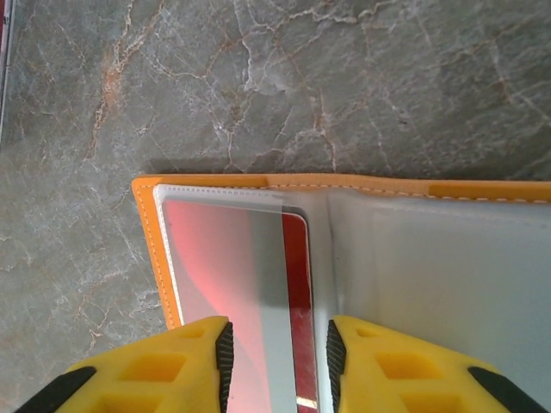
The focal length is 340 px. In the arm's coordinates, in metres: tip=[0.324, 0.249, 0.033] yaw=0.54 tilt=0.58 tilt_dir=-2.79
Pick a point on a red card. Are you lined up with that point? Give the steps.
Red card: at (225, 267)
Going straight down, the gripper lands at: (290, 319)
Offset right in the picture ≈ -0.023 m
Offset up in the picture ≈ 0.010 m
Picture right, in the arm's axes = (cos(yaw), sin(yaw)) = (cos(0.54), sin(0.54)) = (0.858, 0.514)
Picture up, in the arm's axes = (-sin(yaw), cos(yaw)) = (-0.514, 0.858)
Move = offset right · picture right + offset up · picture up = -0.023 · (0.858, 0.514) + 0.010 · (-0.514, 0.858) = (-0.025, -0.003) m
Target = tip + move = (0.324, 0.249) + (-0.025, -0.003) = (0.299, 0.246) m
Length of the move = √((-0.025)² + (-0.003)²) = 0.025 m
Lined up (within 0.02 m)? 0.025 ≥ 0.02, so no
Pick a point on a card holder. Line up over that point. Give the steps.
Card holder: at (448, 275)
Going straight down, the gripper lands at: (290, 319)
Offset right in the picture ≈ 0.037 m
Offset up in the picture ≈ 0.025 m
Picture right, in the arm's axes = (cos(yaw), sin(yaw)) = (cos(0.54), sin(0.54)) = (0.858, 0.514)
Picture up, in the arm's axes = (-sin(yaw), cos(yaw)) = (-0.514, 0.858)
Move = offset right · picture right + offset up · picture up = 0.037 · (0.858, 0.514) + 0.025 · (-0.514, 0.858) = (0.019, 0.040) m
Target = tip + move = (0.324, 0.249) + (0.019, 0.040) = (0.343, 0.289) m
Length of the move = √(0.019² + 0.040²) = 0.044 m
Already lined up (within 0.02 m)? 0.044 ≥ 0.02, so no
